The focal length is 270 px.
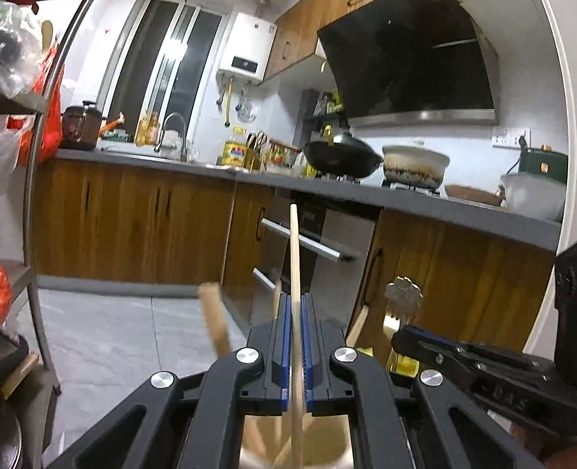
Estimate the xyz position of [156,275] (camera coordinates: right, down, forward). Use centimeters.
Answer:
(-74.9, 23.0, 140.6)

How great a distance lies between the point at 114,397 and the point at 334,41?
6.075ft

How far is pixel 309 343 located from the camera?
0.088m

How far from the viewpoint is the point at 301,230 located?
0.911 metres

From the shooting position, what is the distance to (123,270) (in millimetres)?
1302

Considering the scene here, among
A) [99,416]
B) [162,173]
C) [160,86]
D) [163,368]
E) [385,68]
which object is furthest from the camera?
[160,86]

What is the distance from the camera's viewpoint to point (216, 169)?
4.679 feet

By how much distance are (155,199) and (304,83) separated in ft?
4.152

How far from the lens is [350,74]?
1.247 m

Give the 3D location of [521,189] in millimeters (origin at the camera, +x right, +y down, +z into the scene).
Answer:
(466, -93, 391)

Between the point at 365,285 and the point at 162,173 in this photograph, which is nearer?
the point at 365,285

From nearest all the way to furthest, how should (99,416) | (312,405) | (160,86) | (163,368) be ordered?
(312,405), (99,416), (163,368), (160,86)

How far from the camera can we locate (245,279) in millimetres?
1307

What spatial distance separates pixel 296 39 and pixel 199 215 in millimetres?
1285

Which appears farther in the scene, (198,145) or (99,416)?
(198,145)

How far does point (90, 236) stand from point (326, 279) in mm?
1232

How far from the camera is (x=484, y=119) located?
31.10 inches

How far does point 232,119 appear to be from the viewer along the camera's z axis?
6.318ft

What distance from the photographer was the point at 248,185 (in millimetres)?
1358

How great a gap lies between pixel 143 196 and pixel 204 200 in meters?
0.340

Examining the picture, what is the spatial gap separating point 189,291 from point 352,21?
1.725 meters

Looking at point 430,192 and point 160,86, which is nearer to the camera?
point 430,192

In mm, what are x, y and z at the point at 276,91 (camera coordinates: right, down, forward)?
(-90, -1054, 1818)
